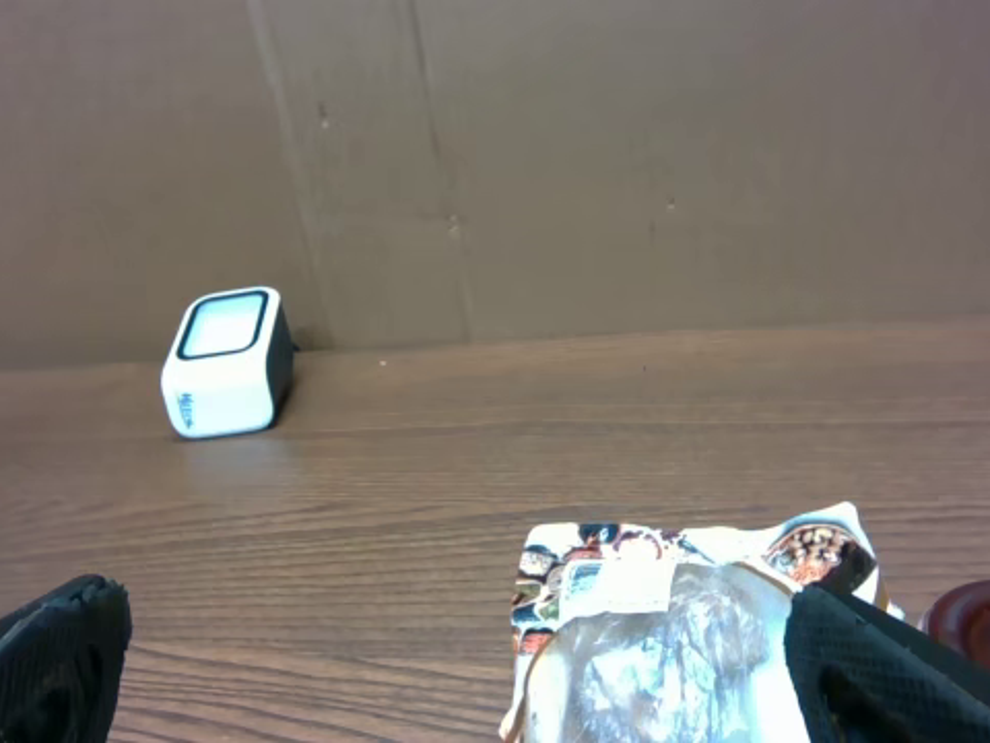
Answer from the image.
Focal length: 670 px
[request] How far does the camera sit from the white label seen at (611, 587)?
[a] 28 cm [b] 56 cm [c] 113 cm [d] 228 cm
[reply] a
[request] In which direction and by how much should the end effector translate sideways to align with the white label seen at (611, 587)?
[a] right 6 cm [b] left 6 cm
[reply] a
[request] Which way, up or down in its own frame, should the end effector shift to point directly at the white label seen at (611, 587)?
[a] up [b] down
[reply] b
